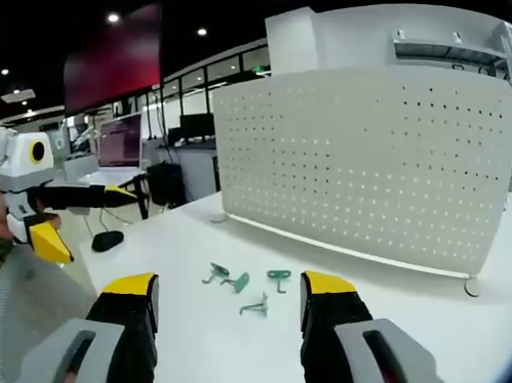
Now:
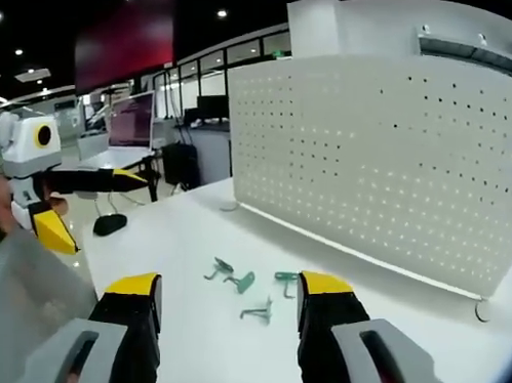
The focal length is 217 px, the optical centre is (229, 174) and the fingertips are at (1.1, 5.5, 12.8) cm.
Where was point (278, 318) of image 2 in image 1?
[274, 311]
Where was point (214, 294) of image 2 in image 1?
[212, 295]
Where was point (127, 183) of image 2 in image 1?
[120, 199]
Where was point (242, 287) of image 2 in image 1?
[238, 287]
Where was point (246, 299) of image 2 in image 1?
[243, 297]
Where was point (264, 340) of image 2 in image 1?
[261, 332]
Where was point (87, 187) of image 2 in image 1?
[80, 203]
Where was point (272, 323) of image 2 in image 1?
[269, 315]
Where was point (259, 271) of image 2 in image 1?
[252, 272]
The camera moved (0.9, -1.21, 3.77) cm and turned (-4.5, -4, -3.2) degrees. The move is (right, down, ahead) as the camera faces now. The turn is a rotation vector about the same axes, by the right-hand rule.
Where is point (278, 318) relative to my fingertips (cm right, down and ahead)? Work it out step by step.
Same point in image 1: (274, 311)
Lens distortion: too large to triangulate
Estimated depth ≈ 25.3 cm
Right of the camera ≈ 6.9 cm
Down from the camera ≈ 20.5 cm
Offset = (right, down, depth) - fingertips = (6.9, 20.5, 25.3) - (1.1, 5.5, 12.8) = (5.8, 15.0, 12.5) cm
Between the fingers? no
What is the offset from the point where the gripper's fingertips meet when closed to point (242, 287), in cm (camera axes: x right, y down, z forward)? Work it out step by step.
Same point in image 1: (238, 287)
Lens distortion: large, but it has little effect on this depth
Without the rotation = (238, 287) rotated by (4.5, 4, 3.2) degrees = (247, 267)
Shift in y = 267 - 287 = -20 px
Pixels from centre = 267 - 174 = 93 px
Depth = (focal length * move down - pixels from centre * move ahead) / shift = (217 * (-1.21) - 93 * 3.77) / (-20) = (-262.57 - 350.61) / (-20) = -613.18 / (-20) = 30.7 cm
Right of the camera ≈ 2.0 cm
Down from the camera ≈ 17.7 cm
Offset = (right, down, depth) - fingertips = (2.0, 17.7, 30.7) - (1.1, 5.5, 12.8) = (0.9, 12.2, 17.9) cm
Between the fingers? no
